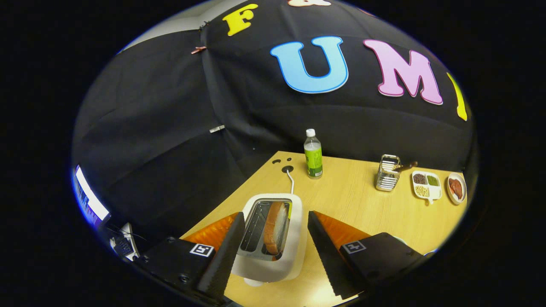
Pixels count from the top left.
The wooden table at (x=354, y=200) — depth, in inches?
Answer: 14.7 in
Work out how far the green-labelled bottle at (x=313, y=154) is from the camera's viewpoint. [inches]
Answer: 18.7 in
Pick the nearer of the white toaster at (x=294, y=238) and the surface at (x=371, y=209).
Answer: The white toaster at (x=294, y=238)
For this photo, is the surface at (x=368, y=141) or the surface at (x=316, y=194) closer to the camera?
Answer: The surface at (x=316, y=194)
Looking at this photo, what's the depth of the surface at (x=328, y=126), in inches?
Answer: 23.3 in
